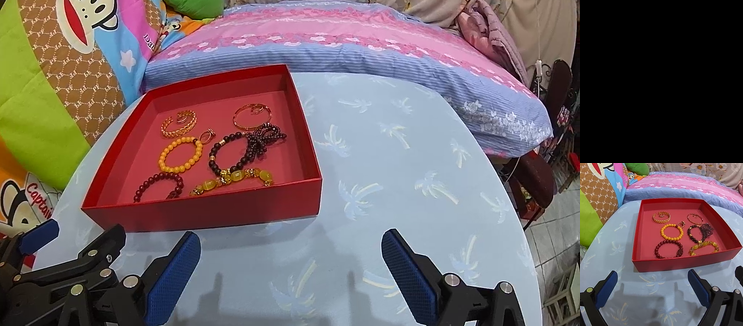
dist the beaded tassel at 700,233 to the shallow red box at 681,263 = 0.138 m
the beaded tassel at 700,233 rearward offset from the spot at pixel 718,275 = 0.081 m
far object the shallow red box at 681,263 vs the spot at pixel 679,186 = the spot at pixel 679,186
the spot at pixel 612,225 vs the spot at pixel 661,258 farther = the spot at pixel 612,225
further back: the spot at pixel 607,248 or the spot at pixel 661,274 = the spot at pixel 607,248
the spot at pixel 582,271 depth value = 0.161 m
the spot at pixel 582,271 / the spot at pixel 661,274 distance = 0.206 m
